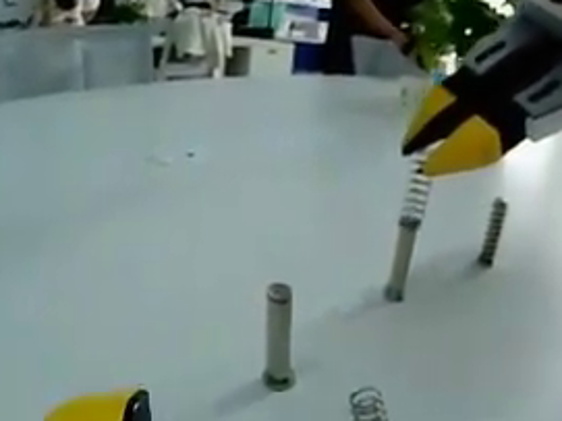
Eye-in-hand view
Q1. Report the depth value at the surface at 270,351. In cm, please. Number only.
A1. 20.7

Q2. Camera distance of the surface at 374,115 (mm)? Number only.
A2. 872

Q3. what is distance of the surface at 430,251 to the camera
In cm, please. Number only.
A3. 35.2

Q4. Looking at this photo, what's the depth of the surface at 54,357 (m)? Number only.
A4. 0.216

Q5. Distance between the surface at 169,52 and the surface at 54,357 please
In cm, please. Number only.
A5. 281.2

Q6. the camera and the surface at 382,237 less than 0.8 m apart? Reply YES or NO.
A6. YES

